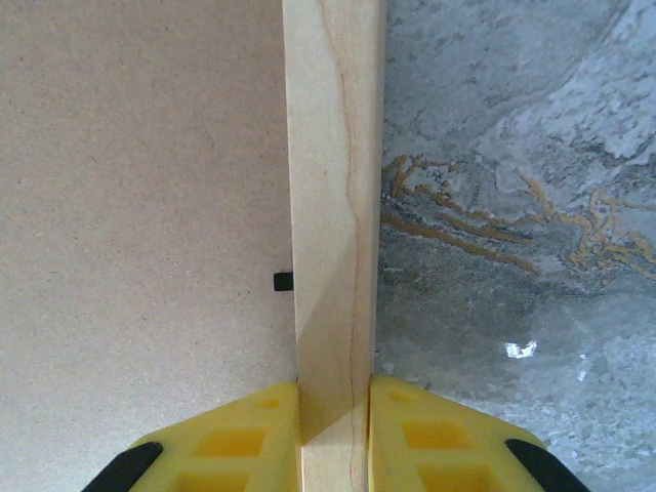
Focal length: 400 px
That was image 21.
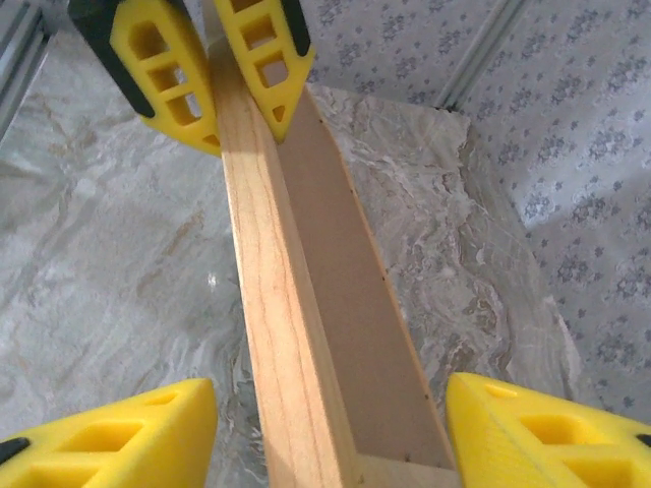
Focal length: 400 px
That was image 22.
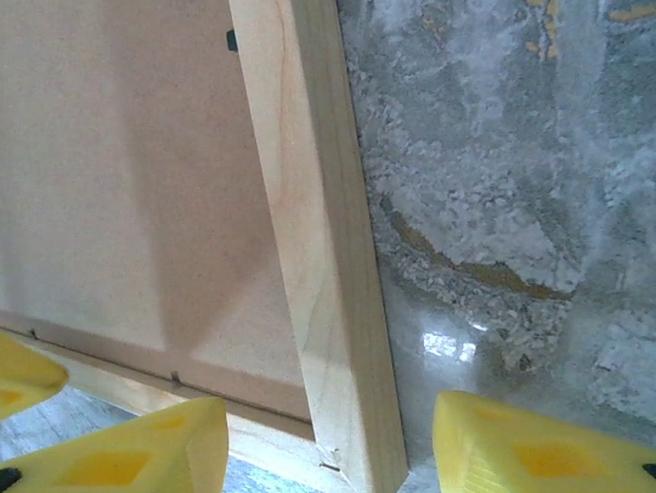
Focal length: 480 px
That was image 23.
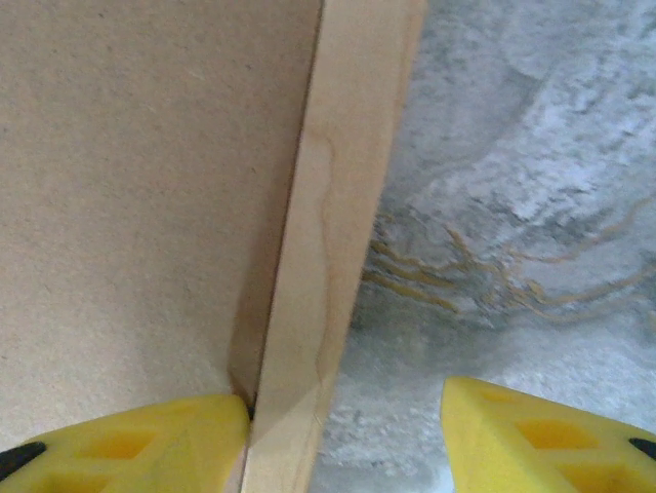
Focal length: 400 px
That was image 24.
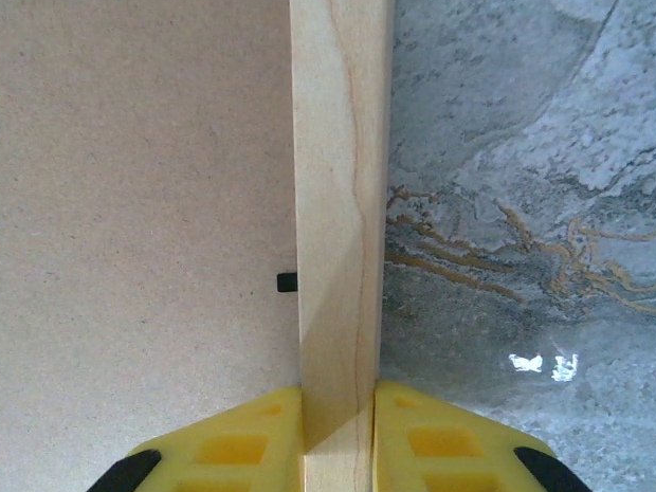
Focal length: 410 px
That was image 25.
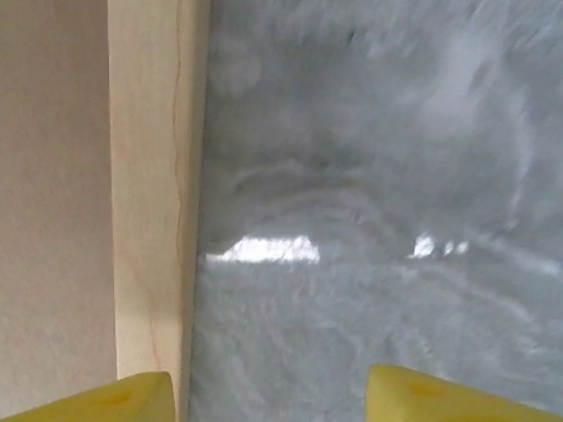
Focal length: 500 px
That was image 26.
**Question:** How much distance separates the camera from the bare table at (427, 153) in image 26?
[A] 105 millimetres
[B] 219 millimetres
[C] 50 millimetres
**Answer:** A

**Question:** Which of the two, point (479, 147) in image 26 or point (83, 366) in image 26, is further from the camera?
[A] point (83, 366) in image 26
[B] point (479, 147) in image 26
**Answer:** A

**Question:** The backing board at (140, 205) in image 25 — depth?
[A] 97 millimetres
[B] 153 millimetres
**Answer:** A

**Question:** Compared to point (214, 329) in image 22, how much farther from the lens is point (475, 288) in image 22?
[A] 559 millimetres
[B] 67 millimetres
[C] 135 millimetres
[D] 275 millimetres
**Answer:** C

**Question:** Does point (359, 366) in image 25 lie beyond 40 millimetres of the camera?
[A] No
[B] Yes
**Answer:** B

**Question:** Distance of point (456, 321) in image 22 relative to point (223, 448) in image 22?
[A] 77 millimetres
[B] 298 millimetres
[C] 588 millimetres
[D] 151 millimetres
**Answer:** B

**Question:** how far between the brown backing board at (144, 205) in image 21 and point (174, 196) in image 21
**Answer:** 8 millimetres

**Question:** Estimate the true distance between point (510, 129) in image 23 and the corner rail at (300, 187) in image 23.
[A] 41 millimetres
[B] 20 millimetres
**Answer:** A

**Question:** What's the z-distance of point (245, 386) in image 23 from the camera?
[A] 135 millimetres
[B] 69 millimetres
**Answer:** A

